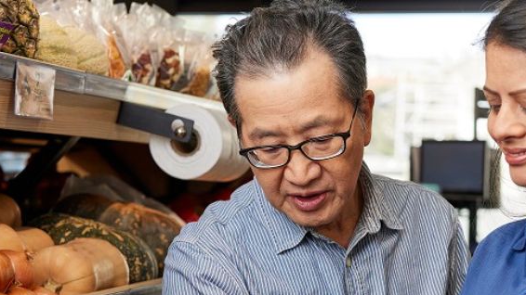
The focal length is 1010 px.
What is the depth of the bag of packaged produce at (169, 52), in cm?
291.6
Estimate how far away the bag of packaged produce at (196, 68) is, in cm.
305.9
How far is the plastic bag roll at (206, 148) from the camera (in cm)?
240.6
